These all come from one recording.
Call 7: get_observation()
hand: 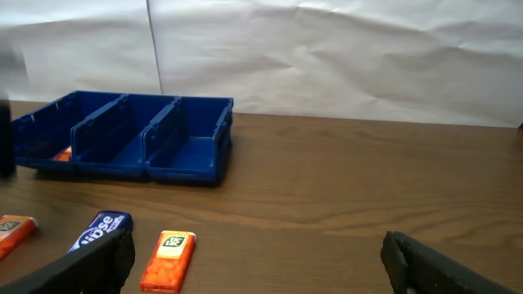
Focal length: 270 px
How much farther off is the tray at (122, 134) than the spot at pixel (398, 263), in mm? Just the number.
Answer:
378
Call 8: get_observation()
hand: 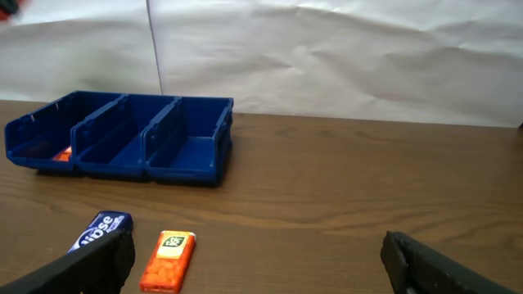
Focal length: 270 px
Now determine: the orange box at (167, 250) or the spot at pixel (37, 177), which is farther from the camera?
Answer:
spot at pixel (37, 177)
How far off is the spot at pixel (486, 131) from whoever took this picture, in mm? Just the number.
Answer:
568
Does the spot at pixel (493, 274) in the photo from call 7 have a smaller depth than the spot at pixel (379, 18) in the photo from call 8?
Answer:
yes
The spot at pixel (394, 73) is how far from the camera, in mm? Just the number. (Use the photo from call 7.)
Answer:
549
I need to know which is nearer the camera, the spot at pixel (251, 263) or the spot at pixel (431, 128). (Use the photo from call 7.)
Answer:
spot at pixel (251, 263)
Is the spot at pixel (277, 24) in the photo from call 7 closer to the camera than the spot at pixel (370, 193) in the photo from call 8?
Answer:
no
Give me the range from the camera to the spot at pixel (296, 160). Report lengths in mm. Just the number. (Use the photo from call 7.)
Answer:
457
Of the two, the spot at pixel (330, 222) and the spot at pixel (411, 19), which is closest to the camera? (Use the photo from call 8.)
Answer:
spot at pixel (330, 222)
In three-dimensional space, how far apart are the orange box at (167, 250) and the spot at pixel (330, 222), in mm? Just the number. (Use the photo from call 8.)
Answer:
194
